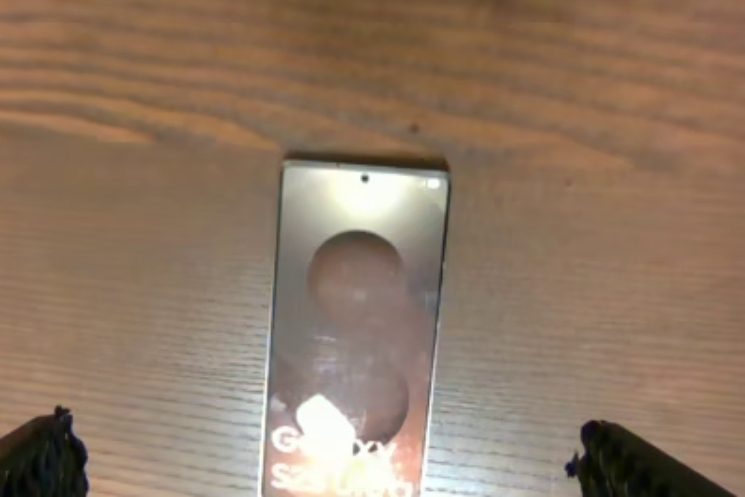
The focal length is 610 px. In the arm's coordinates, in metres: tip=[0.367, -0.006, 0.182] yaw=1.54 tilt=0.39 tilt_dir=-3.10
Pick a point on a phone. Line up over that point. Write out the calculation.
Phone: pixel (363, 212)
Where the gripper would land: (349, 284)
Offset right in the picture ≈ 0.006 m
Offset up in the picture ≈ 0.034 m
Picture right, in the arm's axes = (cos(yaw), sin(yaw)) = (cos(1.54), sin(1.54)) = (0.031, 1.000)
Picture up, in the arm's axes = (-sin(yaw), cos(yaw)) = (-1.000, 0.031)
Move = offset right × picture right + offset up × picture up = 0.006 × (0.031, 1.000) + 0.034 × (-1.000, 0.031) = (-0.034, 0.007) m
Goal = tip + move = (0.367, -0.006) + (-0.034, 0.007) = (0.333, 0.001) m
Length of the move = √((-0.034)² + 0.007²) = 0.035 m
Already lined up (within 0.02 m)? 0.035 ≥ 0.02, so no
